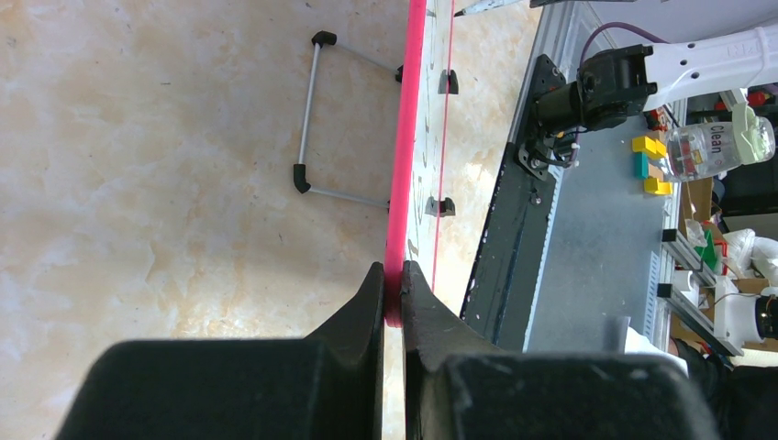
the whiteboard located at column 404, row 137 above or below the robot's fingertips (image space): above
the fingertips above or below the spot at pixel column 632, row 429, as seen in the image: above
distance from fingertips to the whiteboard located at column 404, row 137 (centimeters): 4.9
